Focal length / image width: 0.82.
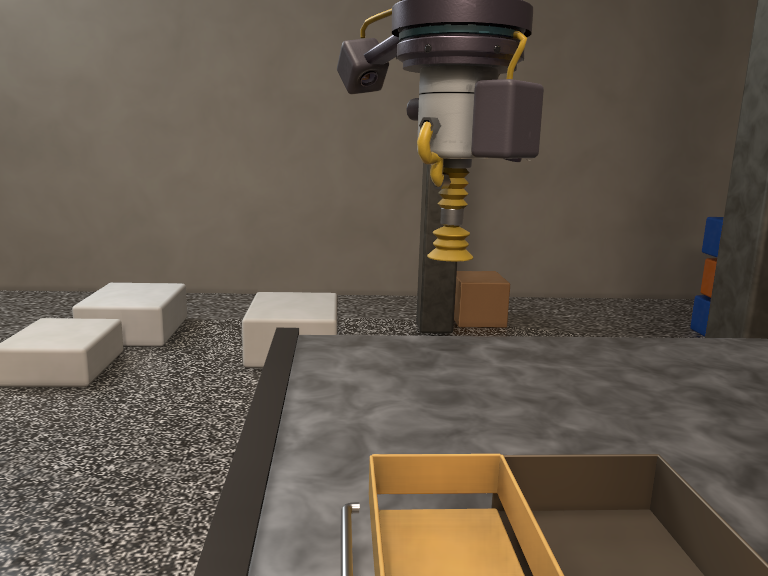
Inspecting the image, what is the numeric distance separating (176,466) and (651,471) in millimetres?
1910

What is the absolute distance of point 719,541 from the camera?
441 millimetres

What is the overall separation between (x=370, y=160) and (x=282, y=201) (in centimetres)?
66.1

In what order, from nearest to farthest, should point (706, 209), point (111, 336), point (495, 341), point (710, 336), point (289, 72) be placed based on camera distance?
point (495, 341), point (710, 336), point (111, 336), point (289, 72), point (706, 209)

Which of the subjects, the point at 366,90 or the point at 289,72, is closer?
the point at 366,90

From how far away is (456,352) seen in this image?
3.061 ft

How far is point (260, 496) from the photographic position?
0.538m

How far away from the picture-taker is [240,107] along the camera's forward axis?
415.7cm

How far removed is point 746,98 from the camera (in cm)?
183.3

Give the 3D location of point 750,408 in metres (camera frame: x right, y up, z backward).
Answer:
(0.443, -0.146, -0.765)

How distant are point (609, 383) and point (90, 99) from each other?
4.145m

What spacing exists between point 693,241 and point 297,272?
9.377 ft

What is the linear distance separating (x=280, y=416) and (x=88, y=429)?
2.000 meters

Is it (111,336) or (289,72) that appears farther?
(289,72)

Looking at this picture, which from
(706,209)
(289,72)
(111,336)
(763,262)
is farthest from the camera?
(706,209)

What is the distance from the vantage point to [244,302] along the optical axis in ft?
13.847

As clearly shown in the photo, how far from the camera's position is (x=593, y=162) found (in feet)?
14.426

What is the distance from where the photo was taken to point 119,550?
1706mm

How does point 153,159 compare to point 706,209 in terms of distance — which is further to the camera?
point 706,209

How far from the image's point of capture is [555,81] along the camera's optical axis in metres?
4.252

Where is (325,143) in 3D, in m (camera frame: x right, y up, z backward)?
(-0.392, 0.969, -4.247)

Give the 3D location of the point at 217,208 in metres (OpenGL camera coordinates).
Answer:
(-1.131, 0.540, -4.301)

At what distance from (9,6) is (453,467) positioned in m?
4.573
